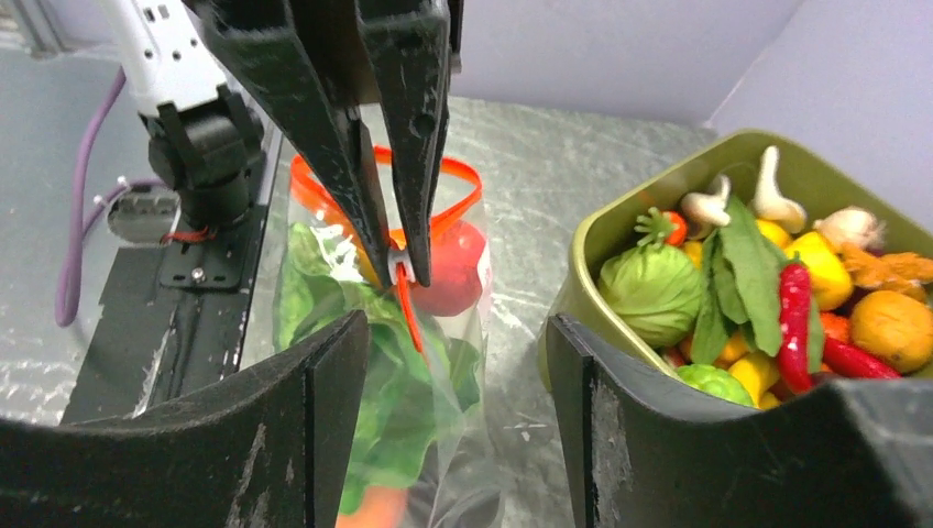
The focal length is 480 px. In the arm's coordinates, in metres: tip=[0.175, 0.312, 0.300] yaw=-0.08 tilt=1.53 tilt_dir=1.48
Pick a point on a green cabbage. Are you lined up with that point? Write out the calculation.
Green cabbage: at (652, 283)
Going straight down, the gripper lands at: (385, 508)
Offset right in the image ≈ 0.209 m
Offset up in the image ≈ 0.170 m
Image right, in the arm's axes = (cos(yaw), sin(yaw)) = (cos(-0.08), sin(-0.08)) = (0.997, -0.080)
Image up, in the arm's axes = (-sin(yaw), cos(yaw)) = (0.080, 0.997)
Move = offset right × image right + offset up × image up = 0.209 × (0.997, -0.080) + 0.170 × (0.080, 0.997) = (0.222, 0.153) m
Goal = tip + move = (0.175, 0.312) + (0.222, 0.153) = (0.397, 0.465) m
Length of the move = √(0.222² + 0.153²) = 0.270 m
Lined up (within 0.02 m)? 0.270 ≥ 0.02, so no
